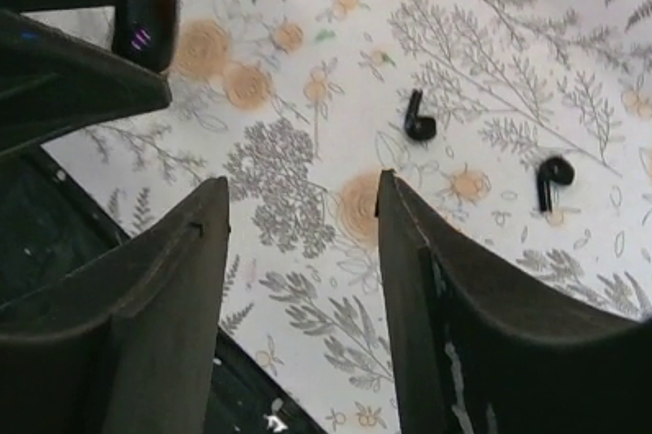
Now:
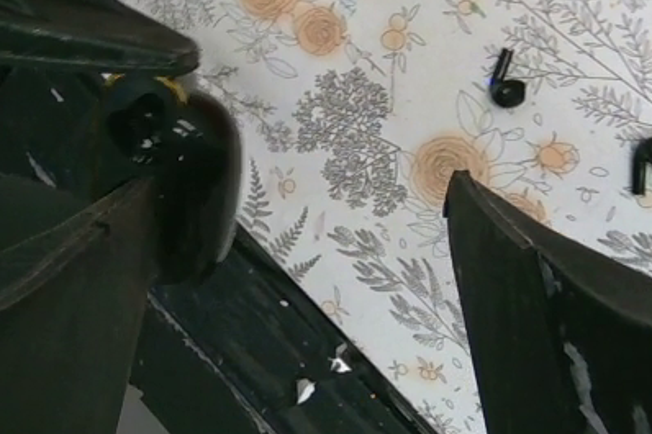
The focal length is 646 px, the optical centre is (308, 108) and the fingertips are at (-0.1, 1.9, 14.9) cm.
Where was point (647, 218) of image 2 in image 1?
[557, 235]
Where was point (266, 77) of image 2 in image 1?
[197, 133]
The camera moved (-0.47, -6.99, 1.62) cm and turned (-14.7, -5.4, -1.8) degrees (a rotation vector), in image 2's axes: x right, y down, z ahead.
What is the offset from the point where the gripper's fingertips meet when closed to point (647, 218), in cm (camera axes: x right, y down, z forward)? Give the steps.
Same point in image 1: (557, 235)
Lens distortion: small
Corrected for the turn = (557, 235) rotated by (14.7, 5.4, 1.8) degrees = (623, 78)
Disparity in y = 78 - 218 = -140 px
Pixels from centre = 78 - 108 = -30 px
Depth = (focal length * move down - pixels from centre * move ahead) / disparity = (646 * (-6.99) - (-30) * 1.62) / (-140) = (-4515.54 - (-48.6)) / (-140) = -4466.94 / (-140) = 31.9 cm
Right of the camera ≈ 16.9 cm
Down from the camera ≈ 5.5 cm
Offset = (right, down, depth) - fingertips = (16.9, 5.5, 31.9) - (-0.1, 1.9, 14.9) = (17.0, 3.6, 17.0) cm
Is that point where the fingertips would close? no
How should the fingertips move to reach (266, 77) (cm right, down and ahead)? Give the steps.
Same point in image 1: (197, 133)
Lens distortion: small
Corrected for the turn = (197, 133) rotated by (14.7, 5.4, 1.8) degrees = (259, -37)
Disparity in y = -37 - 77 = -114 px
Pixels from centre = -37 - 108 = -145 px
Depth = (focal length * move down - pixels from centre * move ahead) / disparity = (646 * (-6.99) - (-145) * 1.62) / (-114) = (-4515.54 - (-234.9)) / (-114) = -4280.64 / (-114) = 37.5 cm
Right of the camera = (x - centre x) * depth / focal length = (266 - 308) * 37.5 / 646 = -2.4 cm
Down from the camera = (y - centre y) * depth / focal length = (77 - 108) * 37.5 / 646 = -1.8 cm
Offset = (right, down, depth) - fingertips = (-2.4, -1.8, 37.5) - (-0.1, 1.9, 14.9) = (-2.3, -3.7, 22.6) cm
Is that point where the fingertips would close? no
